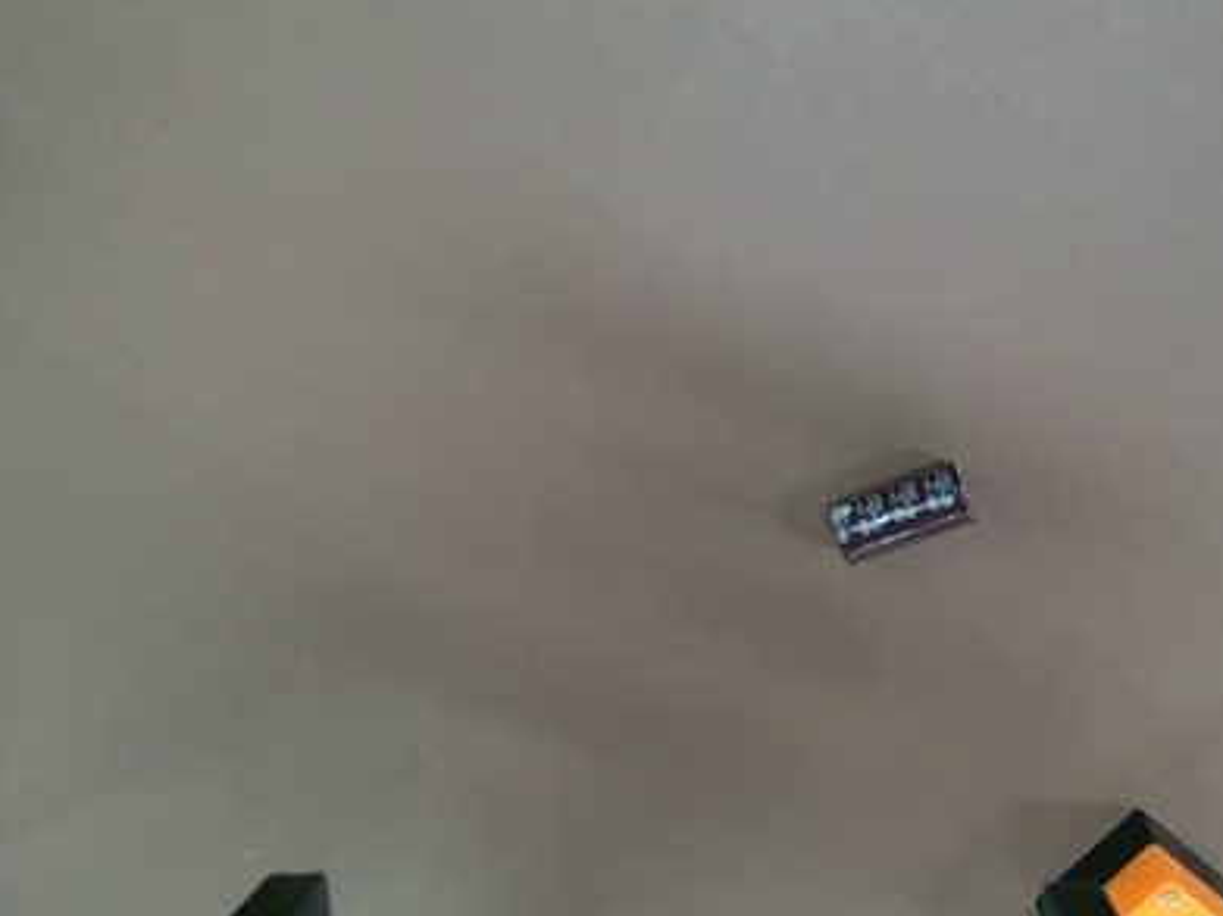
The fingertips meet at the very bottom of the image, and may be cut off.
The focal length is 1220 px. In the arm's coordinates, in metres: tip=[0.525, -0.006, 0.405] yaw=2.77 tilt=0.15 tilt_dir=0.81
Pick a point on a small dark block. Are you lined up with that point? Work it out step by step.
Small dark block: pixel (918, 501)
Going straight down, the gripper lands at: (796, 377)
Offset right in the picture ≈ 0.055 m
Offset up in the picture ≈ -0.053 m
Picture right, in the arm's axes = (cos(yaw), sin(yaw)) = (cos(2.77), sin(2.77)) = (-0.932, 0.363)
Picture up, in the arm's axes = (-sin(yaw), cos(yaw)) = (-0.363, -0.932)
Move = offset right · picture right + offset up · picture up = 0.055 · (-0.932, 0.363) + (-0.053) · (-0.363, -0.932) = (-0.032, 0.069) m
New position = tip + move = (0.525, -0.006) + (-0.032, 0.069) = (0.493, 0.063) m
Length of the move = √((-0.032)² + 0.069²) = 0.076 m
Lined up (within 0.02 m)? 0.076 ≥ 0.02, so no
